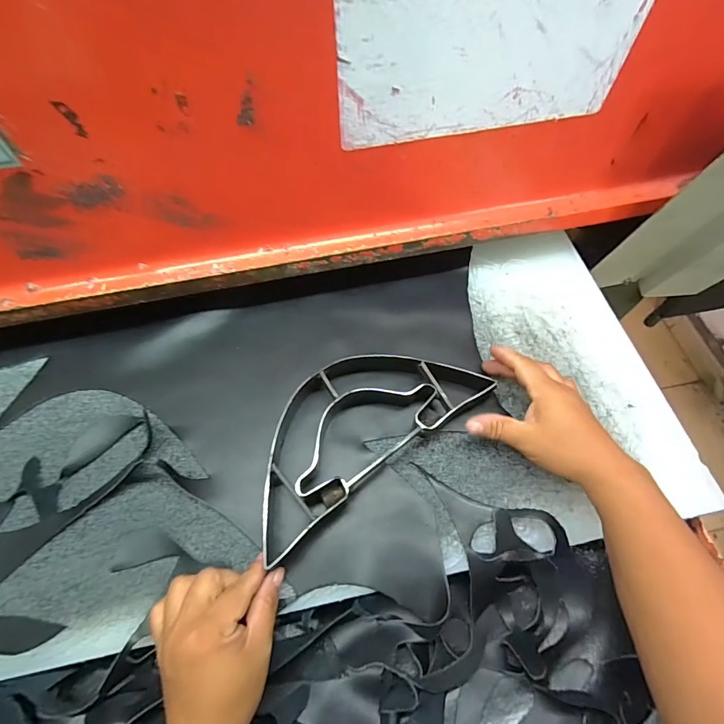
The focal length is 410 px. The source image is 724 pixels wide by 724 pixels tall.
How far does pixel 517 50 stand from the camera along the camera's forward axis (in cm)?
31.8

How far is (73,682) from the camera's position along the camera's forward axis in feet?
1.09

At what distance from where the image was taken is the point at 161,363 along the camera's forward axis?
1.451 ft

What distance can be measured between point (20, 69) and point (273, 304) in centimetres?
27.9

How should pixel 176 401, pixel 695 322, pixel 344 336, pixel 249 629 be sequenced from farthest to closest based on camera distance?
pixel 695 322 > pixel 344 336 > pixel 176 401 > pixel 249 629

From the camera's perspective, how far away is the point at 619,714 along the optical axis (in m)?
0.32

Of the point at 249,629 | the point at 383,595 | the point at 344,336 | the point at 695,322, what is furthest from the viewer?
the point at 695,322

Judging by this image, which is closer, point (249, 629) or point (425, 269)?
point (249, 629)

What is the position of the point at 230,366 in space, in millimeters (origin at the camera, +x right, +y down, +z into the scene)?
(-141, 4, 437)

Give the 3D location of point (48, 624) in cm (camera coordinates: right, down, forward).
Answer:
(-25.5, 21.3, 33.2)

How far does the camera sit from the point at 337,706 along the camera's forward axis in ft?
1.06

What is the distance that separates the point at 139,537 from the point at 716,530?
1737 millimetres

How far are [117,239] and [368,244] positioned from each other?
0.801 feet

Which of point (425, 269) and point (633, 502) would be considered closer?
point (633, 502)

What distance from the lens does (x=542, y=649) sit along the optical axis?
35.6 cm

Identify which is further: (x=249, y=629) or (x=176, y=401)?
(x=176, y=401)

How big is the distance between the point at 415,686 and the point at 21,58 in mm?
524

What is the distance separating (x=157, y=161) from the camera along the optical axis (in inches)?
12.91

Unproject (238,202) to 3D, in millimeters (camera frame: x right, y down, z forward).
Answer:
(-119, -153, 391)

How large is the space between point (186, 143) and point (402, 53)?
179 mm

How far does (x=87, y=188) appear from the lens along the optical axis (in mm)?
337

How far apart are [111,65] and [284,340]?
26.9 centimetres

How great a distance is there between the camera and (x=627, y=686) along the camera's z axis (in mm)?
335
